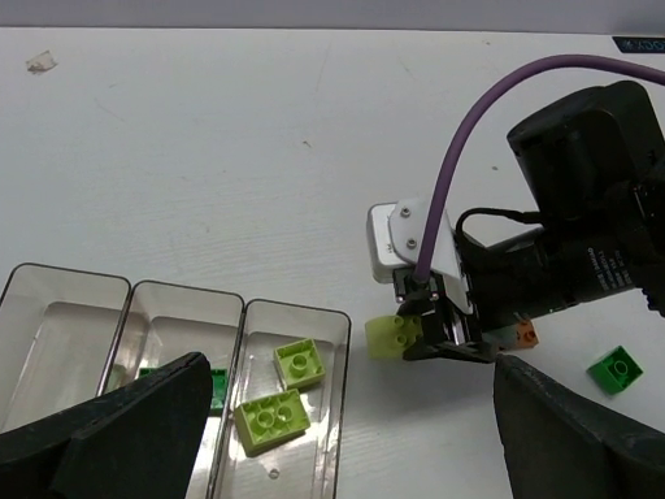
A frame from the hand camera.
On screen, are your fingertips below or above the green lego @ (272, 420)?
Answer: above
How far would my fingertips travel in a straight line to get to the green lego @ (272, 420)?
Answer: 9.5 in
